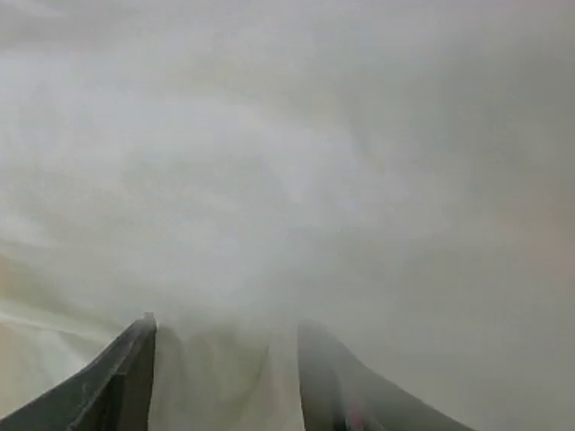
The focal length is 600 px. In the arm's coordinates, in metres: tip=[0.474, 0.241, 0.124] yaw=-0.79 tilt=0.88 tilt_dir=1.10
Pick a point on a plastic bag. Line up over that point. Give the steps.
Plastic bag: at (412, 121)
Where the gripper would land: (322, 291)
Offset right in the picture ≈ 0.036 m
Offset up in the picture ≈ 0.069 m
Picture right, in the arm's axes = (cos(yaw), sin(yaw)) = (cos(-0.79), sin(-0.79)) = (0.704, -0.710)
Picture up, in the arm's axes = (-sin(yaw), cos(yaw)) = (0.710, 0.704)
Move = offset right × picture right + offset up × picture up = 0.036 × (0.704, -0.710) + 0.069 × (0.710, 0.704) = (0.074, 0.023) m
New position = tip + move = (0.474, 0.241) + (0.074, 0.023) = (0.548, 0.264) m
Length of the move = √(0.074² + 0.023²) = 0.077 m
Lined up before moving (within 0.02 m)? 0.077 ≥ 0.02, so no
